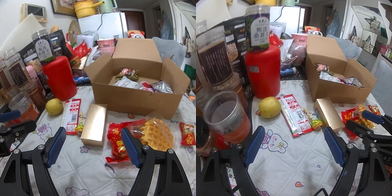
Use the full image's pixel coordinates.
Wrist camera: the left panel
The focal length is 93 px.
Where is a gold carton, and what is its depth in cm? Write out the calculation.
Pixel: (94, 124)
Edges: (84, 123), (106, 126)
Size in the image = √((106 - 84)² + (126 - 123)²) = 22 px
Real size ≈ 4.7 cm
Distance = focal length × real size / size in the image = 93 × 4.7 / 22 = 19.9 cm
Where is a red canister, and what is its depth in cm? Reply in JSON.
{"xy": [59, 77], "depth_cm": 28.1}
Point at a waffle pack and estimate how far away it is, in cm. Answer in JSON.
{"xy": [155, 133], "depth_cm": 13.3}
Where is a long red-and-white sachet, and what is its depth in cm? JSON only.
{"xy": [72, 115], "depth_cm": 26.3}
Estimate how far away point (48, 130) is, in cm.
24.2
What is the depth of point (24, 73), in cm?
22.2
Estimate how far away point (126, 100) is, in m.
0.21
